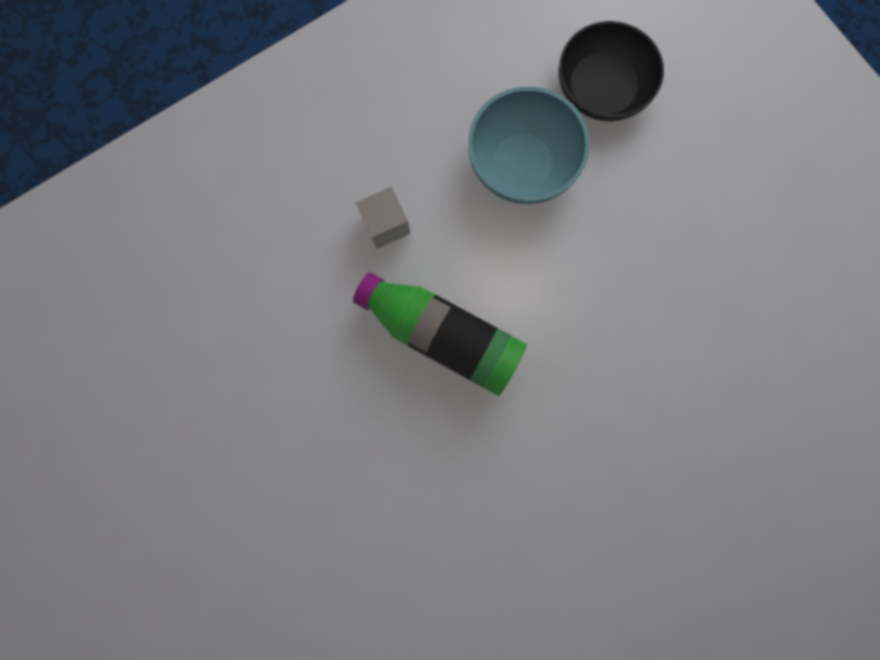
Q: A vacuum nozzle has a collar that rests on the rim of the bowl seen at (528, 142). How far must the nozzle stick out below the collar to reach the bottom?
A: About 3.5 centimeters.
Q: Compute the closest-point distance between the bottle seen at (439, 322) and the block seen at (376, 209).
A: About 2.8 centimeters.
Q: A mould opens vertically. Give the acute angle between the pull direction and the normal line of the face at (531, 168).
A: About 0 deg.
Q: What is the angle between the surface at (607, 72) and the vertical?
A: About 90 deg.
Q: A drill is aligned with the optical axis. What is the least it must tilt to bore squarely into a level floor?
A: About 8 deg.
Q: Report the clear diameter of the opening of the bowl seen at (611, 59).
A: About 8.9 centimeters.
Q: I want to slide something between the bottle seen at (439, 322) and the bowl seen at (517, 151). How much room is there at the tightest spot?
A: About 10.1 centimeters.
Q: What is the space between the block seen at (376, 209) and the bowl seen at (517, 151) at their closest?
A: About 7.0 centimeters.
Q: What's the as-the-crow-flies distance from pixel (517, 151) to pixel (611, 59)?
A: About 12.8 centimeters.
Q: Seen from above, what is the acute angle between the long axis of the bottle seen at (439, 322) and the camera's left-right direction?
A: About 29 deg.
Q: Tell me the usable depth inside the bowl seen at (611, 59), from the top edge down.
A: About 2.2 centimeters.
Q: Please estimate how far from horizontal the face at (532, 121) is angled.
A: About 43 deg.
